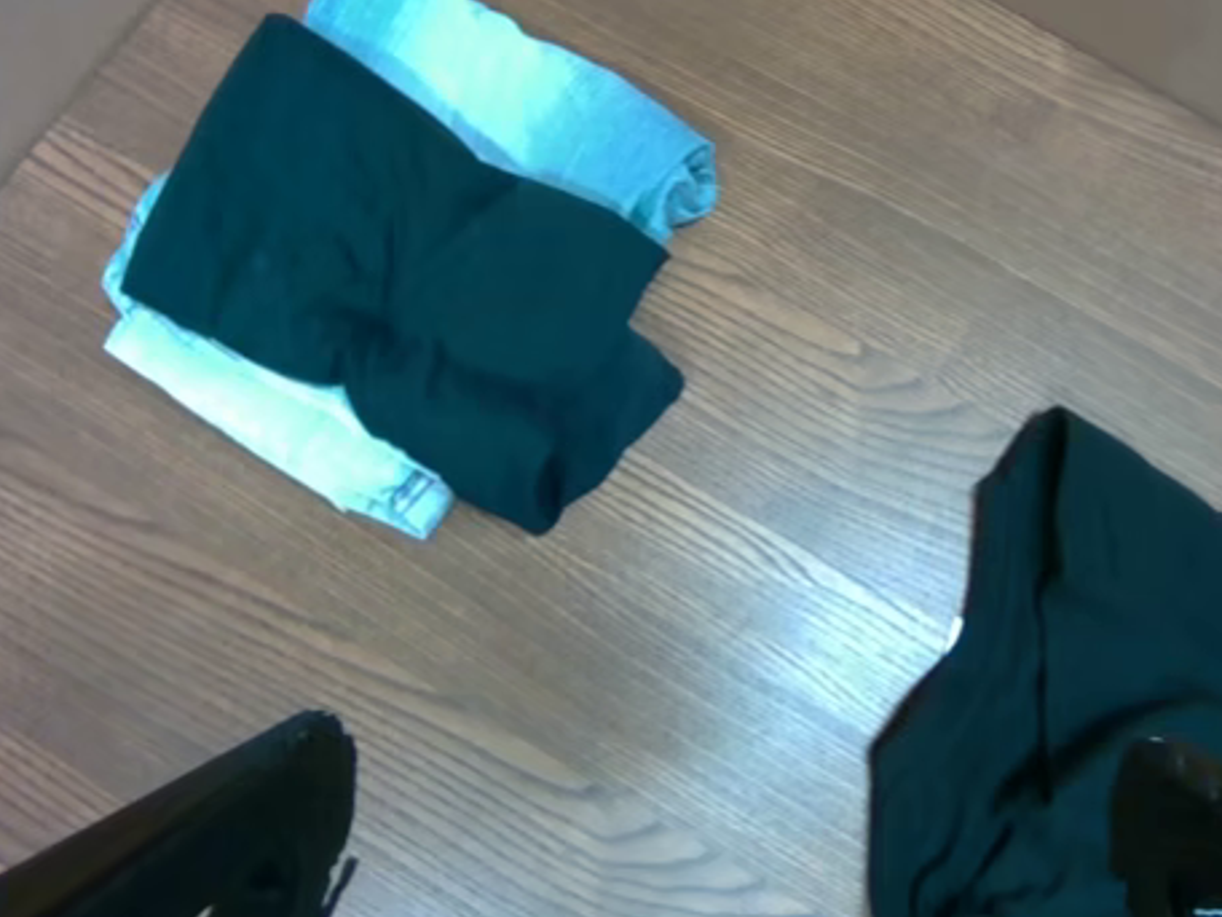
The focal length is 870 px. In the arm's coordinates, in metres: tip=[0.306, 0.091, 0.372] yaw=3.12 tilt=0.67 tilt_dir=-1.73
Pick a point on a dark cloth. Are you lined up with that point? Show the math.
Dark cloth: at (395, 269)
Spot straight below the gripper: (660, 663)
Error right in the image ≈ -0.141 m
Error up in the image ≈ 0.196 m
Image right, in the arm's axes = (cos(yaw), sin(yaw)) = (cos(3.12), sin(3.12)) = (-1.000, 0.022)
Image up, in the arm's axes = (-sin(yaw), cos(yaw)) = (-0.022, -1.000)
Move = error right × image right + error up × image up = -0.141 × (-1.000, 0.022) + 0.196 × (-0.022, -1.000) = (0.137, -0.199) m
Target = tip + move = (0.306, 0.091) + (0.137, -0.199) = (0.443, -0.108) m
Distance to move = √(0.137² + (-0.199)²) = 0.242 m
Lined up (within 0.02 m)? 0.242 ≥ 0.02, so no
